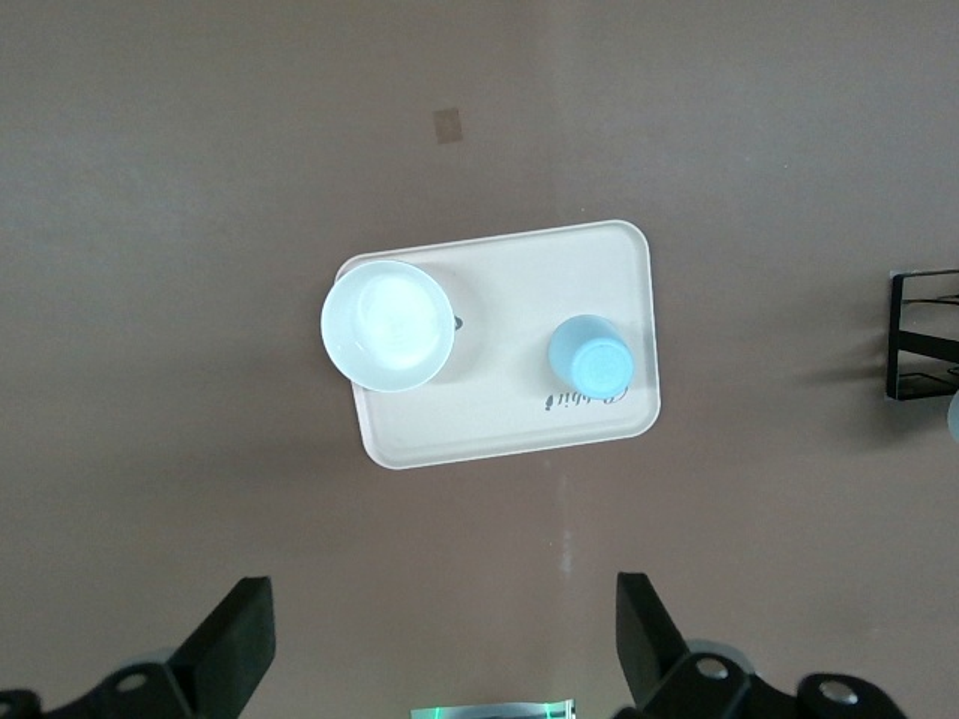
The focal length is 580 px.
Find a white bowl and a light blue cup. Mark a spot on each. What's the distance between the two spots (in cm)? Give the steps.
White bowl: pixel (387, 328), depth ≈ 56.2 cm
Light blue cup: pixel (591, 358), depth ≈ 49.9 cm
Gap in the image plane ≈ 18.8 cm
Depth gap = 56.2 - 49.9 = 6.3 cm
Distance = sqrt(gap in the image plane^2 + depth gap^2) = sqrt(18.8^2 + 6.3^2) = 19.8 cm
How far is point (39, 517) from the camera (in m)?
0.611
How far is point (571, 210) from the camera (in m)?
0.559
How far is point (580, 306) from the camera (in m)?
0.579
